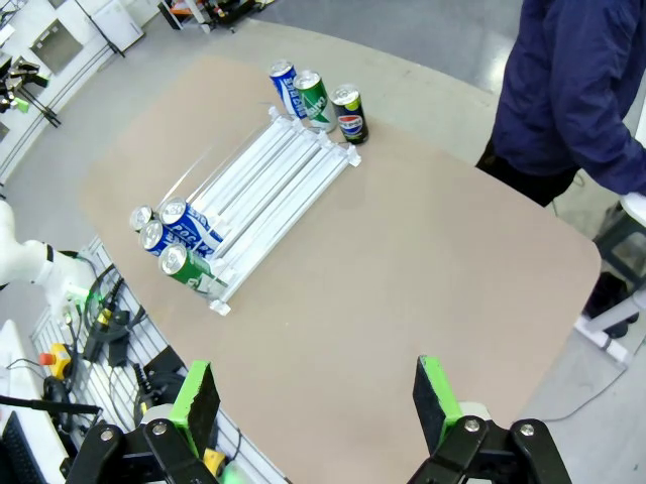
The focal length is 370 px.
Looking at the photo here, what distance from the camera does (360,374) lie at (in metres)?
0.525

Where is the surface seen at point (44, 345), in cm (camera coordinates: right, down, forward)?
(-91.2, 30.8, 93.0)

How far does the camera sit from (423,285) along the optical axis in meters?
0.552

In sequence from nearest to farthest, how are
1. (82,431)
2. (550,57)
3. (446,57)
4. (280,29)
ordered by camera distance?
(550,57), (82,431), (446,57), (280,29)

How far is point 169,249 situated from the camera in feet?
1.737

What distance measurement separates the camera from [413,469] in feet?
1.474

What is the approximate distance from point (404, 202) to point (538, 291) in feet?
0.883

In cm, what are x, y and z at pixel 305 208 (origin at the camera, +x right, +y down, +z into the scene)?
(-3.2, -7.8, 65.8)

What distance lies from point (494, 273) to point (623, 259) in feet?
4.216

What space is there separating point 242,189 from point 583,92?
0.628 metres

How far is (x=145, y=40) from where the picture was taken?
305.9 centimetres

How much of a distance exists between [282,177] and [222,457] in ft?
1.835

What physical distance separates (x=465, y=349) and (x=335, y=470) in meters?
0.263

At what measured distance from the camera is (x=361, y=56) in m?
2.068

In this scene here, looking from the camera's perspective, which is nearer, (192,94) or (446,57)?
(192,94)

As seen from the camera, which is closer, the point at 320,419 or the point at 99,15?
the point at 320,419

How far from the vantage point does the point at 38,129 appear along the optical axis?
9.822ft

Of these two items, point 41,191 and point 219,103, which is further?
point 41,191

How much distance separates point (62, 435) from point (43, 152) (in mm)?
3286

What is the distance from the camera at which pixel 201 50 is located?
2.595 meters

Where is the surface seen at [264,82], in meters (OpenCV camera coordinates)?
(-0.145, -0.423, 0.843)

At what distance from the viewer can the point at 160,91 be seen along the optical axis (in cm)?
248.1

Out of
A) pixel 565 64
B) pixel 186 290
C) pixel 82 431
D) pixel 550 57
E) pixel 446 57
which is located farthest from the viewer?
pixel 446 57
